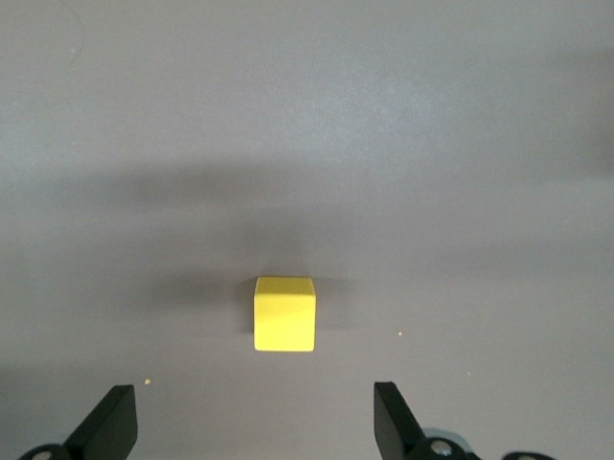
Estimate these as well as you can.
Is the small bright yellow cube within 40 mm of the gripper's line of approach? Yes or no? Yes
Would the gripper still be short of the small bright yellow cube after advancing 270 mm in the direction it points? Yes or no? No
